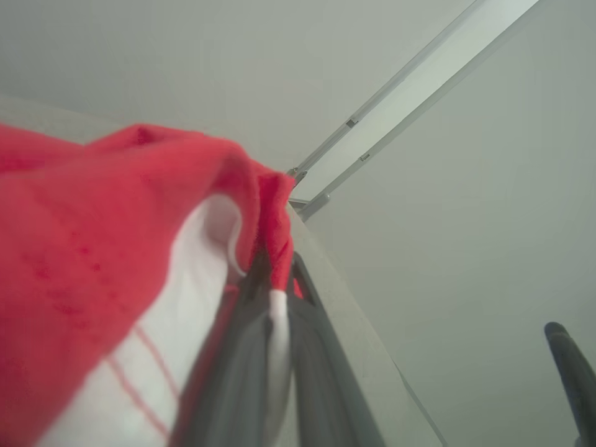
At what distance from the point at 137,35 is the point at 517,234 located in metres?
0.962

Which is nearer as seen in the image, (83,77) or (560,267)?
(83,77)

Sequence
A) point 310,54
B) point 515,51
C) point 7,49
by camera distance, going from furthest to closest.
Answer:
1. point 515,51
2. point 310,54
3. point 7,49

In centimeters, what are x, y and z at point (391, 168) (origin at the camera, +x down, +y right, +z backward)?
(-17.8, 30.5, -101.5)

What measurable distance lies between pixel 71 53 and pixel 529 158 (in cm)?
103.3

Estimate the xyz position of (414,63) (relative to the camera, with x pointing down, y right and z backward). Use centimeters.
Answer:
(-48.1, 35.0, -94.0)

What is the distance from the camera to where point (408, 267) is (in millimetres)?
953

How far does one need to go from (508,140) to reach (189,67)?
0.832 meters

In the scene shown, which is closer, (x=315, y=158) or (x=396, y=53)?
(x=396, y=53)

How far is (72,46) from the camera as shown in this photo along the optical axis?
0.444 meters

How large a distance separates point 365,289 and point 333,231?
0.760 feet

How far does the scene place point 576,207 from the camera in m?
0.752

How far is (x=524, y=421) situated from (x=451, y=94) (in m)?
0.926

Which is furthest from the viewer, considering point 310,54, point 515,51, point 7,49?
point 515,51

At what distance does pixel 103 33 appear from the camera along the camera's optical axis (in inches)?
17.92

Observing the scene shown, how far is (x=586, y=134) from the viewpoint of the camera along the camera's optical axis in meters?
0.751

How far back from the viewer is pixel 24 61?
0.421 m

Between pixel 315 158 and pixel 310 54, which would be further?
pixel 315 158

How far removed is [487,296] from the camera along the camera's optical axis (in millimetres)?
831

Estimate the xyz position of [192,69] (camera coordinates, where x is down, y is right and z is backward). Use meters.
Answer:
(-0.300, -0.205, -0.592)

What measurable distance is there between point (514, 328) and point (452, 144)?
0.536 m

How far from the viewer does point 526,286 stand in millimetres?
789

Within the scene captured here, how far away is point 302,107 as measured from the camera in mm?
856
